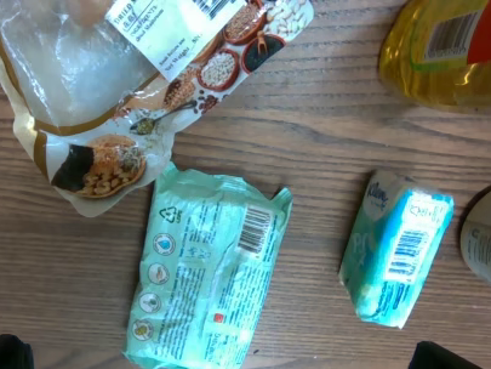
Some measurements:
[request] Is the left half of the image free of the yellow bottle at <480, 55>?
[reply] yes
[request] Turn this photo 90° to the right: does the yellow bottle at <480, 55> end up below or above the green packet at <217, 225>?
[reply] below
[request] Pulled directly away from the camera, would the green packet at <217, 225> lead the way ahead of the yellow bottle at <480, 55>?
[reply] yes
